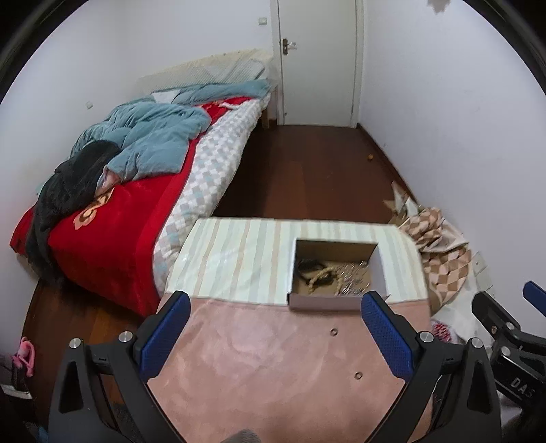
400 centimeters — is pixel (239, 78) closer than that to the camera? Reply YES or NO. YES
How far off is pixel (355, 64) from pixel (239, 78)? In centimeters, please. approx. 121.9 centimeters
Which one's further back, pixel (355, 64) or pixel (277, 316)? pixel (355, 64)
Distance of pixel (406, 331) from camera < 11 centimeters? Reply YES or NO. YES
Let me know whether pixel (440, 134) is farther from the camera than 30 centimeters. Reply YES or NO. YES
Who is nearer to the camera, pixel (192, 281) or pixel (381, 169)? pixel (192, 281)
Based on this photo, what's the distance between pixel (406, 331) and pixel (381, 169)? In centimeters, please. approx. 174.4 centimeters
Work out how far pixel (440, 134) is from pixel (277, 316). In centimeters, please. approx. 119.0 centimeters
